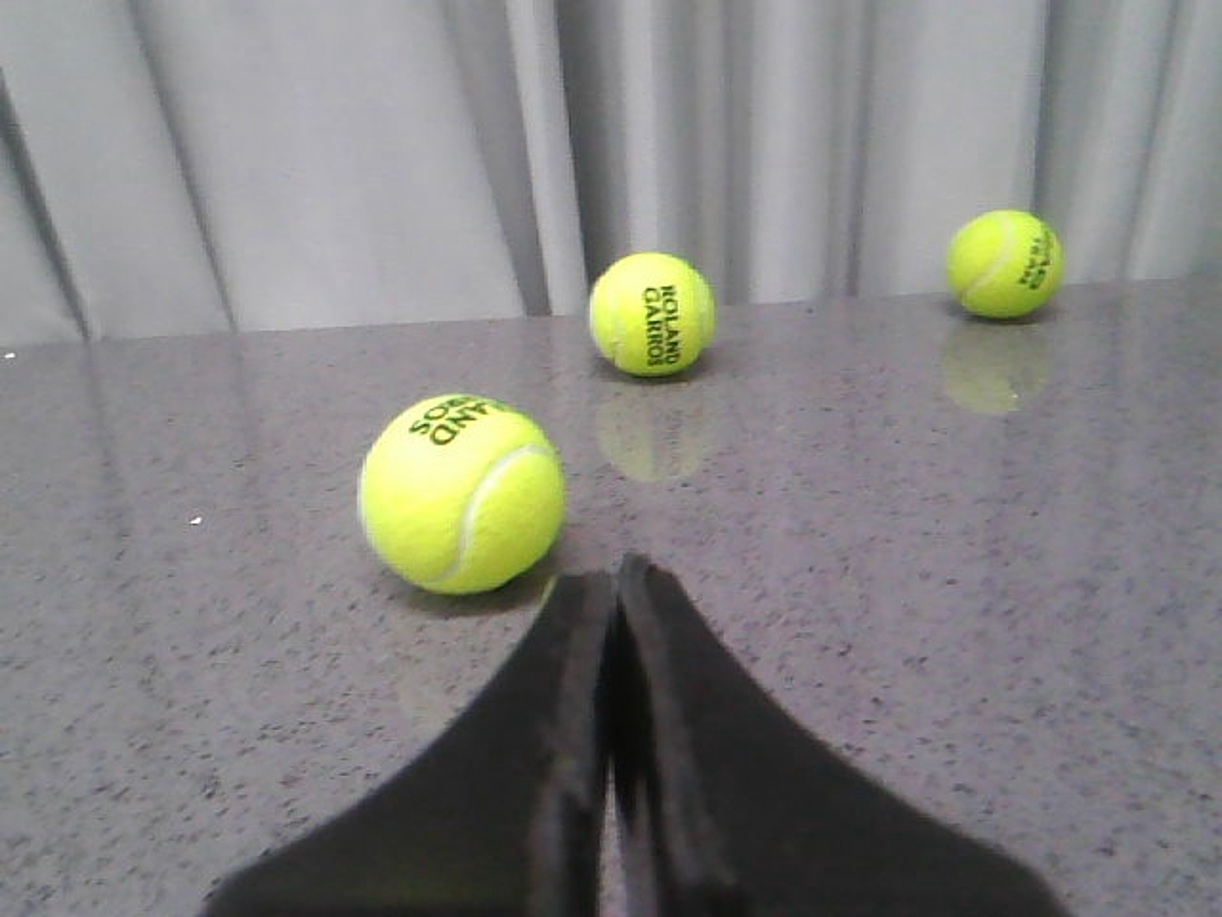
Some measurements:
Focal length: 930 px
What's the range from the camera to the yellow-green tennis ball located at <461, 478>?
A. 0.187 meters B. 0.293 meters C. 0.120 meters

B

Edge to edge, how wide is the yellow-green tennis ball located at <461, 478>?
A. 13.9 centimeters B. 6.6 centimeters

B

